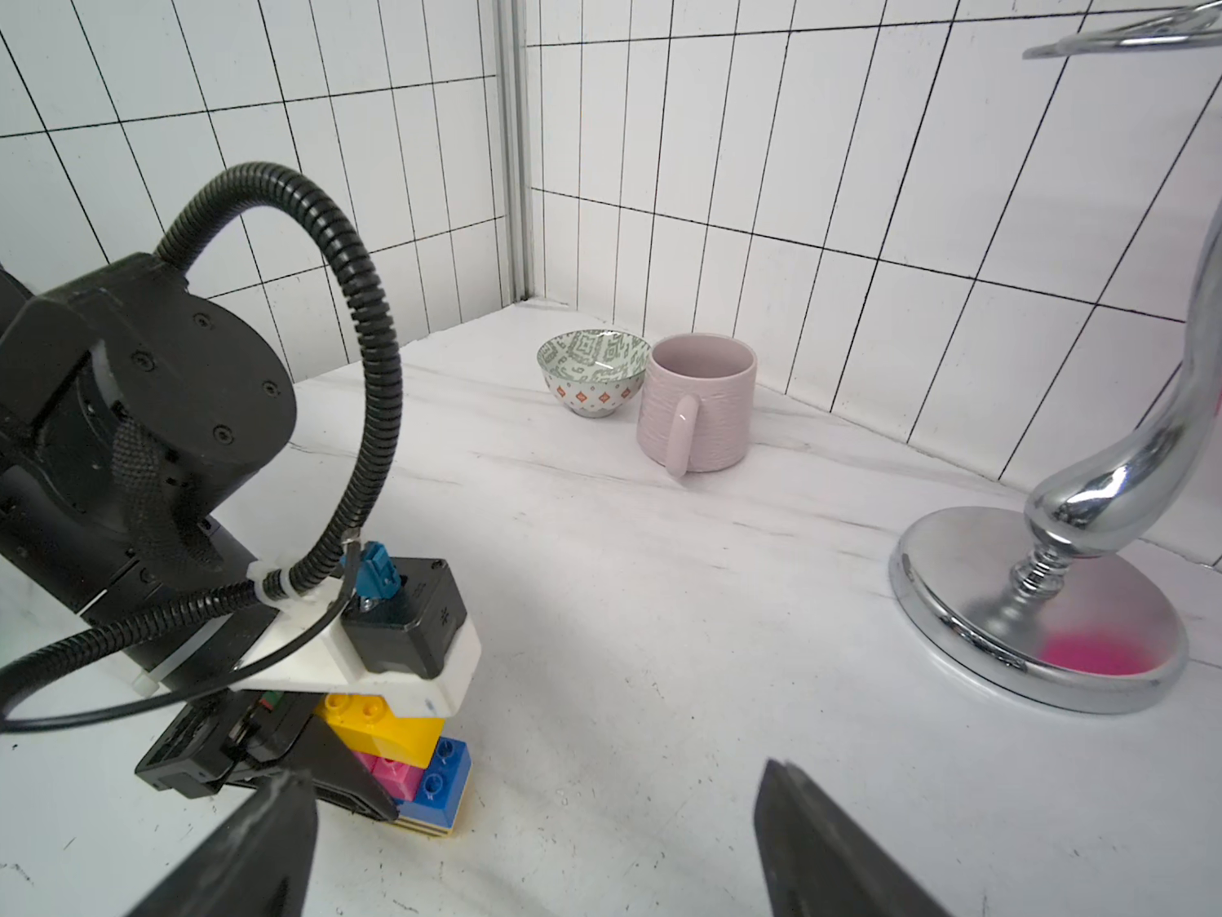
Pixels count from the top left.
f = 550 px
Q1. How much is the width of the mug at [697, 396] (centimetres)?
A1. 9.2 cm

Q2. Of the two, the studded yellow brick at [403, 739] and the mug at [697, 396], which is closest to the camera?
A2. The studded yellow brick

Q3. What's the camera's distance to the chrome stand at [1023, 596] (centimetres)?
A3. 34.6 cm

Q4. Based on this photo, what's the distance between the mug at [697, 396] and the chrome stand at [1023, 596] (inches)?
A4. 9.5 in

